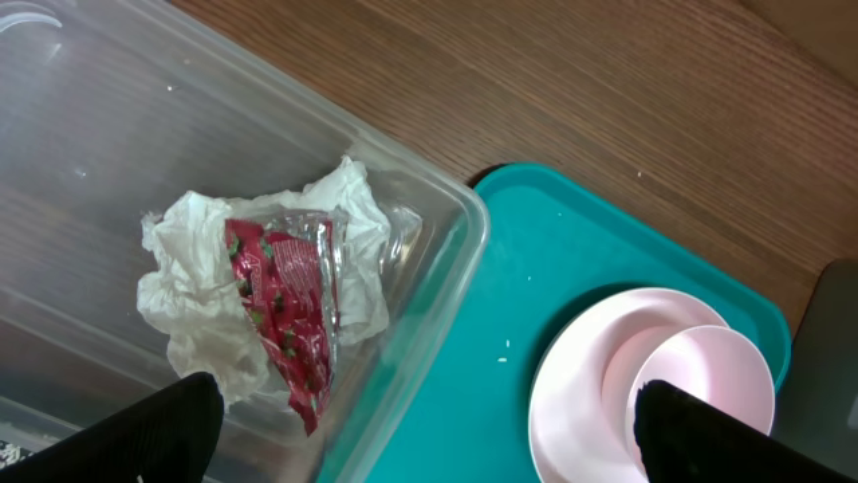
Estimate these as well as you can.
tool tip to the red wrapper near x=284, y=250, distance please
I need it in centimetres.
16.4 centimetres.

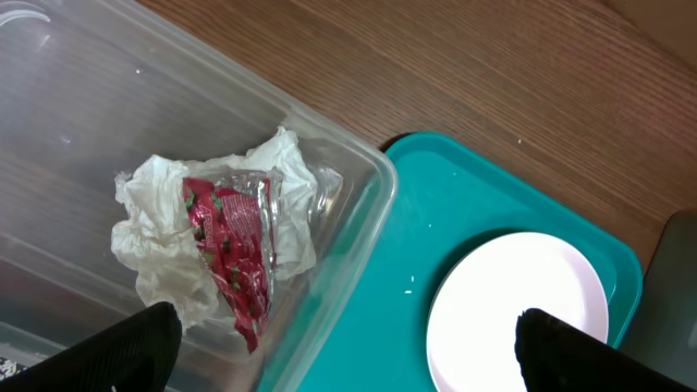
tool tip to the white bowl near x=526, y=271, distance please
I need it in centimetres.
29.9 centimetres.

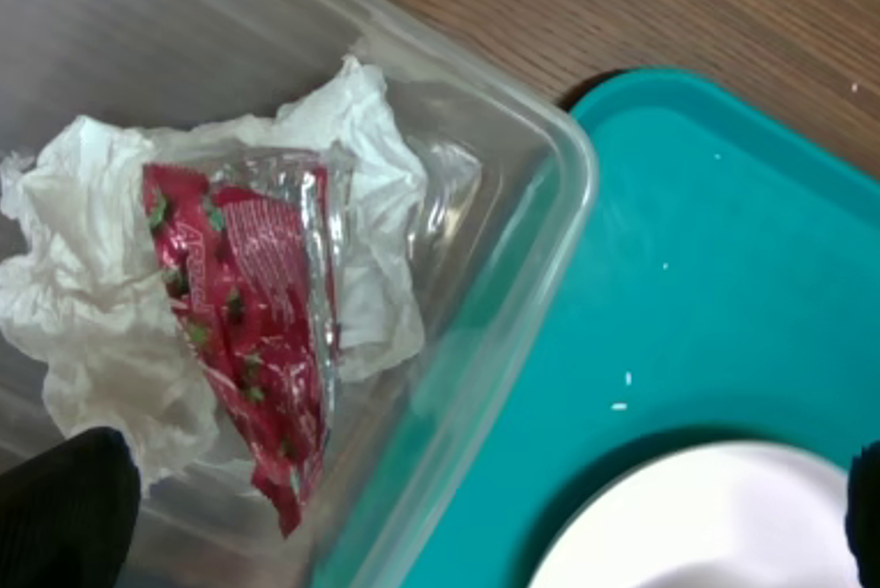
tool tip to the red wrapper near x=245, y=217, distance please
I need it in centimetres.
16.4 centimetres.

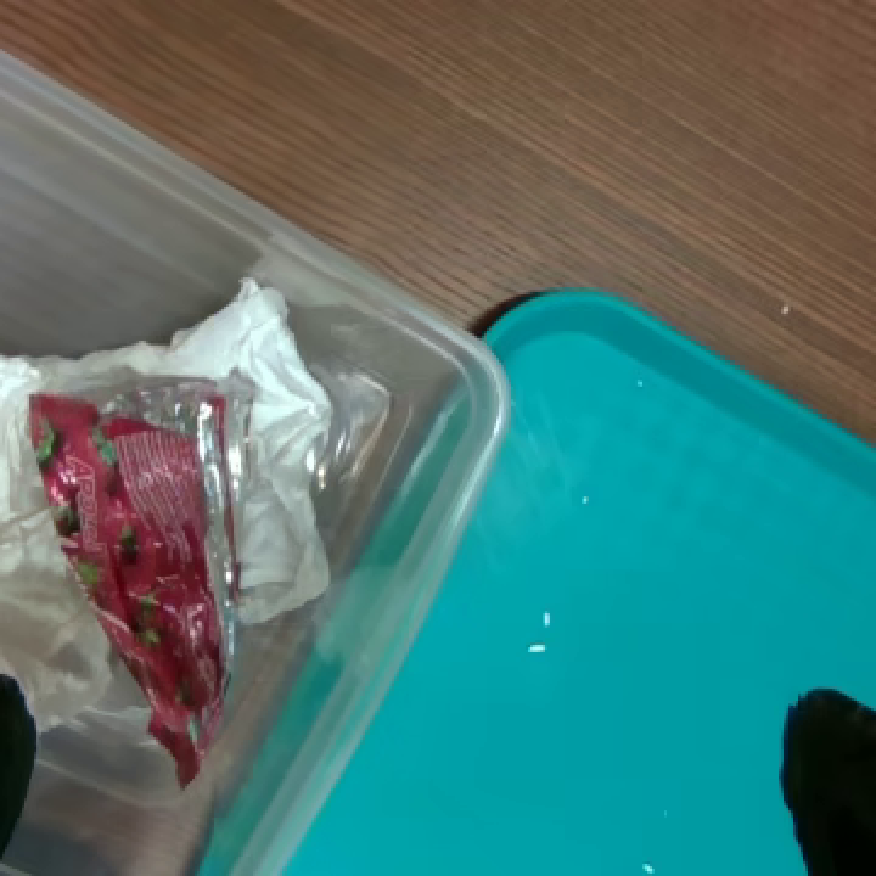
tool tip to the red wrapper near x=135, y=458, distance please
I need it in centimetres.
16.6 centimetres.

